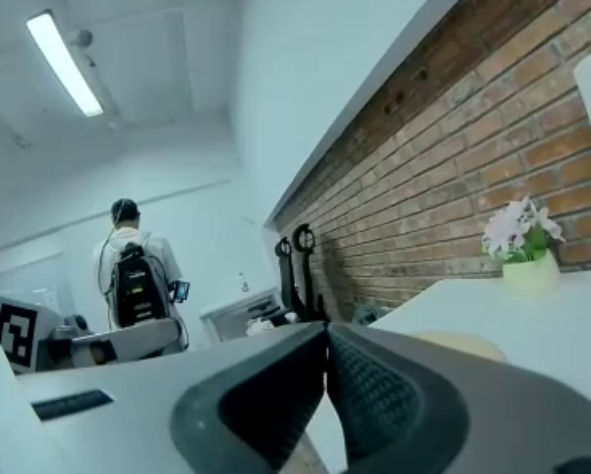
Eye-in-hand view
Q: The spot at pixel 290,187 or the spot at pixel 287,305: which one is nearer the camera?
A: spot at pixel 290,187
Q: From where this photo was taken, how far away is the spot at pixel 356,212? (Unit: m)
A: 1.17
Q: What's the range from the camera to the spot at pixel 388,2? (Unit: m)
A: 0.42
